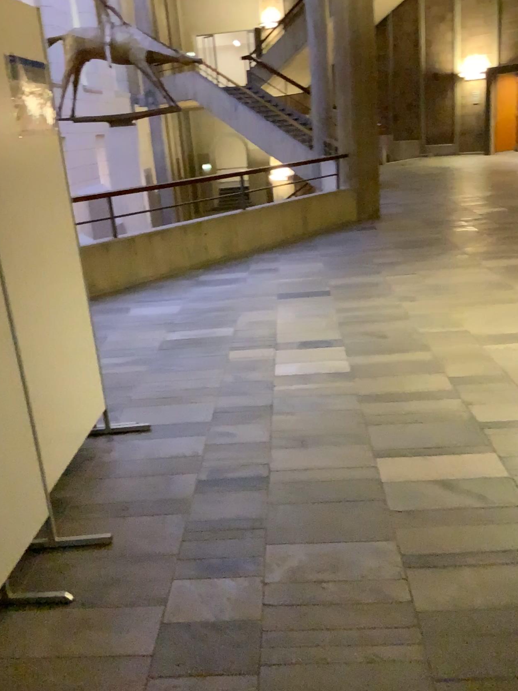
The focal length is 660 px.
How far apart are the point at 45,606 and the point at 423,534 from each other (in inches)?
50.0

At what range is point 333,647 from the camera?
6.13 feet

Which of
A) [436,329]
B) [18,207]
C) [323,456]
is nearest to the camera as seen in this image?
[18,207]

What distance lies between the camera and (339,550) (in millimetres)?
2279

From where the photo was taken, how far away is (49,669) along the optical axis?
1866 millimetres

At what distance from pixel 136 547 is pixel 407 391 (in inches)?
68.1

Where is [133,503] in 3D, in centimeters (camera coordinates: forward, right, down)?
(266, -50, 63)

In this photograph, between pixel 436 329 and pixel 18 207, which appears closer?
pixel 18 207

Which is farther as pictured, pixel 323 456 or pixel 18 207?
pixel 323 456

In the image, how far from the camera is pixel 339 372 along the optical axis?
12.6 ft

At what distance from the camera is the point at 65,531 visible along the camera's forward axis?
97.8 inches

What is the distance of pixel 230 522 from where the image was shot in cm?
249

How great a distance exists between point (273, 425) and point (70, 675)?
161 centimetres

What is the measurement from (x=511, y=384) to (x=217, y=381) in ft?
5.22

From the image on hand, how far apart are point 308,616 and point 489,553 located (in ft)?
2.13

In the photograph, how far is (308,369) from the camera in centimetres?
392

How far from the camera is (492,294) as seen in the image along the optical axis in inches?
195

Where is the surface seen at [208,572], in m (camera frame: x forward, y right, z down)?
(2.22, -0.17, 0.75)

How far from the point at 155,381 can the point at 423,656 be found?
2.46 meters

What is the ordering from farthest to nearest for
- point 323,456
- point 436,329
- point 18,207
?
point 436,329, point 323,456, point 18,207

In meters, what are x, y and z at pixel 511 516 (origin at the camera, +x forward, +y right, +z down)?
(2.38, 0.89, 0.60)

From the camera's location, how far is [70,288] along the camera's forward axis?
3.02 metres
